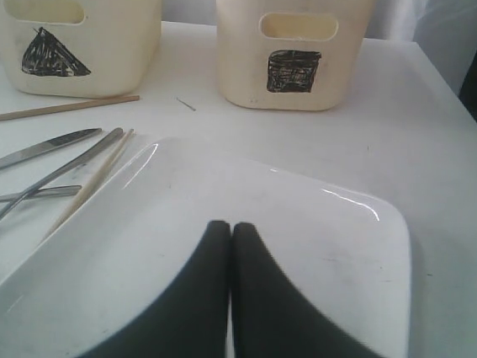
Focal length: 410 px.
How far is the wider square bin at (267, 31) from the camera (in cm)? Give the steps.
Real size ≈ 16.3 cm
Edge pixels: (217, 32), (364, 32)
Size in the image = 364 − 217 = 147 px
Depth = focal length × real size / size in the image = 410 × 16.3 / 147 = 45.5 cm
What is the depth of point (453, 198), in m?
0.392
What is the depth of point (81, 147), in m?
0.432
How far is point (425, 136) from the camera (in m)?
0.476
